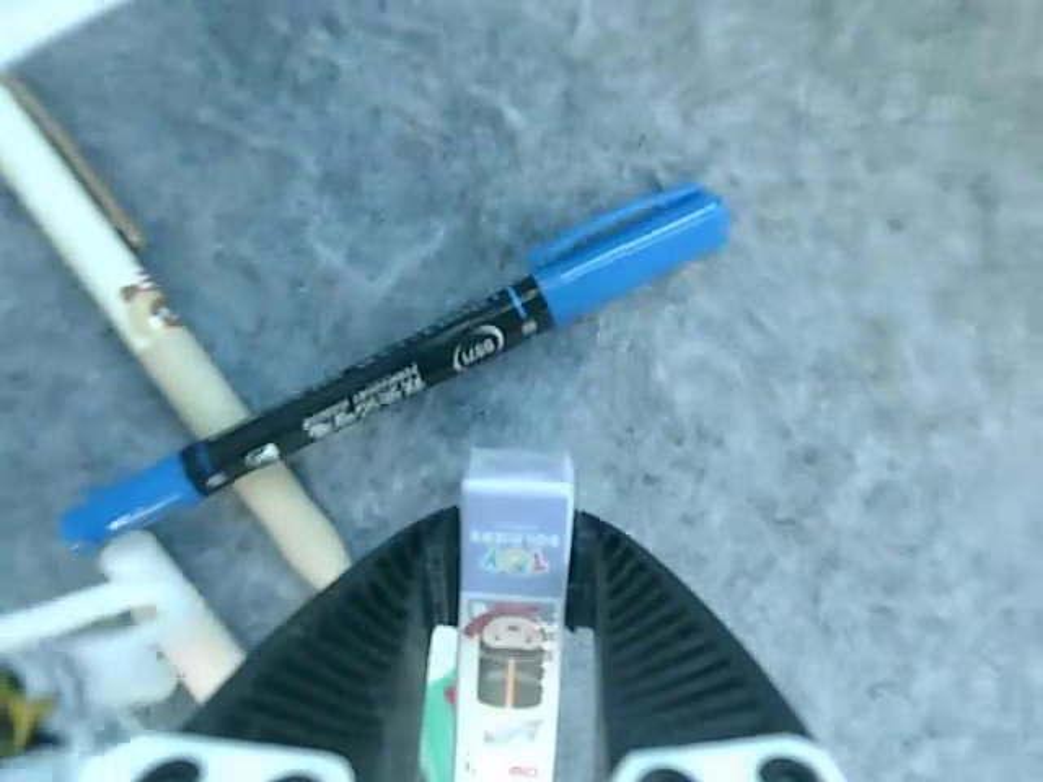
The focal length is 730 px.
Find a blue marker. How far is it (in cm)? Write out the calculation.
Position in the image: (409, 367)
Endpoints: (61, 526), (721, 200)
Size in the image = √((721 - 61)² + (526 - 200)²) = 736 px
Actual size ≈ 15.0 cm
Distance from the camera = focal length × actual size / size in the image = 730 × 15.0 / 736 = 14.9 cm
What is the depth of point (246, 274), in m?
0.156
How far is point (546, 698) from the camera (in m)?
0.121
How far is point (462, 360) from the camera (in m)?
0.147
